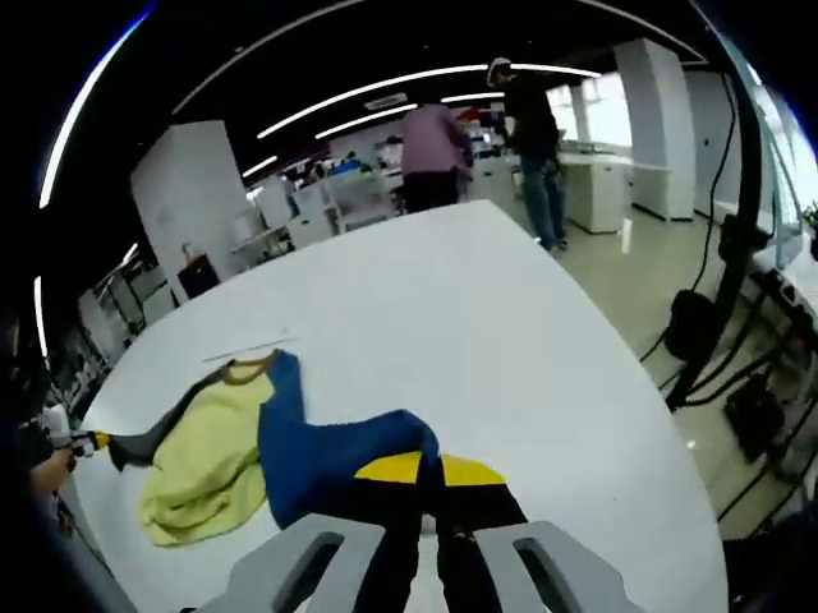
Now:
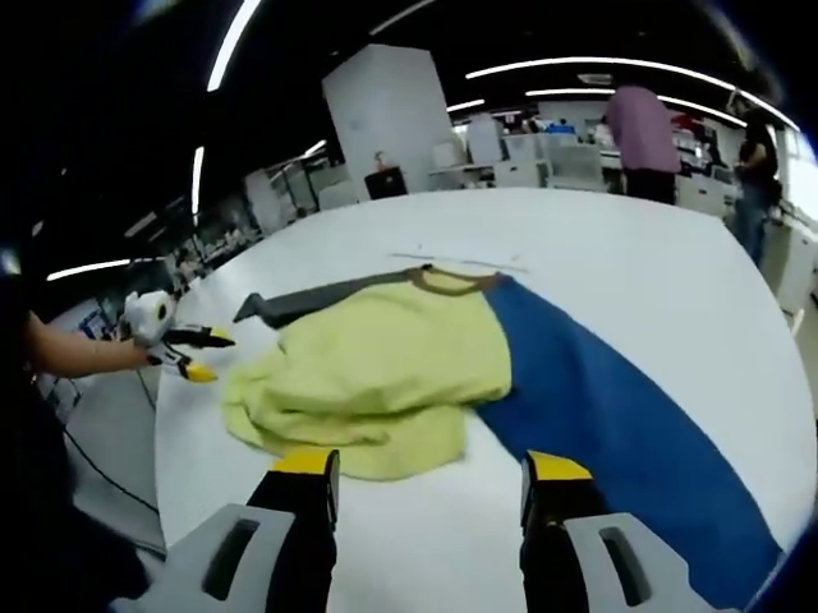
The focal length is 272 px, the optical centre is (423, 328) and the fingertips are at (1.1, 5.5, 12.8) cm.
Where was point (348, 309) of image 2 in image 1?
[188, 418]
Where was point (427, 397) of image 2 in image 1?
[240, 465]
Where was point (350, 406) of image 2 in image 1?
[203, 488]
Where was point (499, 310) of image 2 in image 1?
[276, 383]
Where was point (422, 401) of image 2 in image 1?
[238, 469]
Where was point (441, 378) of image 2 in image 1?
[243, 449]
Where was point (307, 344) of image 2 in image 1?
[171, 455]
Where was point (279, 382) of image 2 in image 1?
[162, 490]
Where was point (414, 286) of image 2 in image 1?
[224, 384]
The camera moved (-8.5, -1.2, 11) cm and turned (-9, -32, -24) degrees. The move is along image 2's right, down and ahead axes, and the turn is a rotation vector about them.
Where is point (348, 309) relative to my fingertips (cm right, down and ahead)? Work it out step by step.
In image 1: (188, 418)
Lens distortion: too large to triangulate
Estimated depth ≈ 35.1 cm
Right of the camera ≈ -10.0 cm
Down from the camera ≈ -2.5 cm
From the fingertips = (right, down, depth) - fingertips = (-10.0, -2.5, 35.1) - (1.1, 5.5, 12.8) = (-11.1, -8.0, 22.3) cm
Between the fingers? no
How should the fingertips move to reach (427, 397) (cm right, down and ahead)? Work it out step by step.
In image 1: (240, 465)
Lens distortion: too large to triangulate
Estimated depth ≈ 19.8 cm
Right of the camera ≈ 0.3 cm
Down from the camera ≈ 5.2 cm
From the fingertips = (right, down, depth) - fingertips = (0.3, 5.2, 19.8) - (1.1, 5.5, 12.8) = (-0.8, -0.3, 7.0) cm
Between the fingers? no
